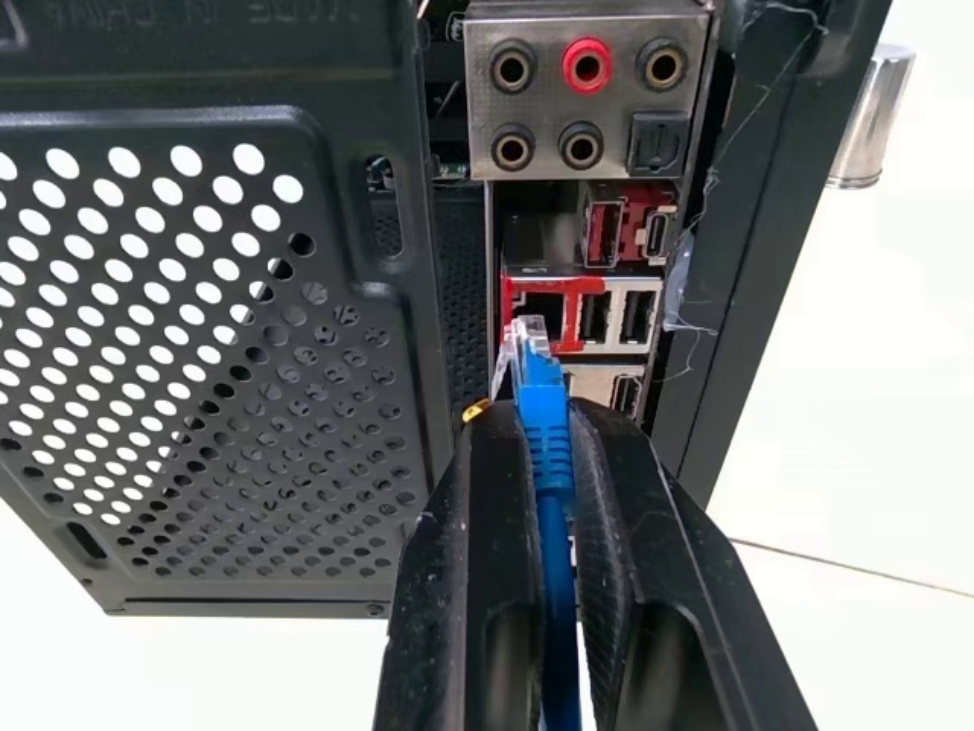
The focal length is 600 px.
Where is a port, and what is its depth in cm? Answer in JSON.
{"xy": [594, 323], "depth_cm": 12.8}
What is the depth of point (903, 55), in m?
0.382
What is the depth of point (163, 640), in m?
0.196
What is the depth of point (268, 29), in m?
0.090
